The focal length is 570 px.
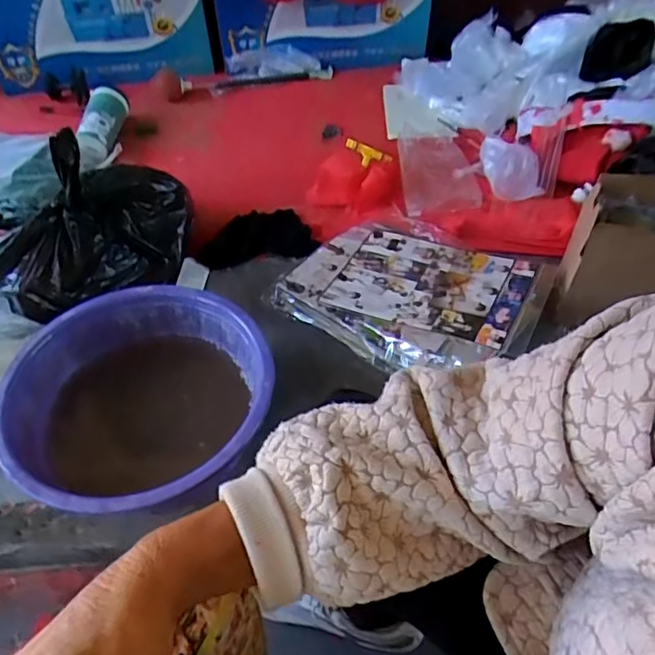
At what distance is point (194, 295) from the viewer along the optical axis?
70.7 cm

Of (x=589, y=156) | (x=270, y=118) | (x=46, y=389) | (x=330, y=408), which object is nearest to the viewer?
(x=330, y=408)

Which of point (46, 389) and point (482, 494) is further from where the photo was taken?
point (46, 389)

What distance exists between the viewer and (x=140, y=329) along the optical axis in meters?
0.734

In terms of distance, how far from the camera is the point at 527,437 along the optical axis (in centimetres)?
26.8

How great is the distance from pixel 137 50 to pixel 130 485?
3.067 feet

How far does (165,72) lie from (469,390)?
41.77 inches

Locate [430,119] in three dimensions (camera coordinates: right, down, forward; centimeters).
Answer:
(20.3, -40.6, 112.5)

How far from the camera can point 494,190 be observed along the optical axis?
969 millimetres

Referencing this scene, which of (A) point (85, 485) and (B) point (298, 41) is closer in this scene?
(A) point (85, 485)

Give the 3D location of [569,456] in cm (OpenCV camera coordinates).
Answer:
(11.1, 5.9, 25.9)

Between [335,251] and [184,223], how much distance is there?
226 millimetres

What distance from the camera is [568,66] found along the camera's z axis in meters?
1.224

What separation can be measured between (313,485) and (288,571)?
0.045m

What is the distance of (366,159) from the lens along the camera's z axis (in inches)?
40.90

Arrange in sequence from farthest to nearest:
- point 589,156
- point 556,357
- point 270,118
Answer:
1. point 270,118
2. point 589,156
3. point 556,357

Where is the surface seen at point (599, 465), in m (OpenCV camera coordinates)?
(0.119, 0.060, 0.247)

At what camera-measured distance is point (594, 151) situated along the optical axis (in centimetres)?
102.3

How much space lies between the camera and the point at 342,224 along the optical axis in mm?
938

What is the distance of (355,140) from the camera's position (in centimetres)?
104.2

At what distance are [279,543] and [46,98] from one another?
4.004 feet

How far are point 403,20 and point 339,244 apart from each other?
1.809ft

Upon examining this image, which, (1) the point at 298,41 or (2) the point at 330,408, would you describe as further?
(1) the point at 298,41
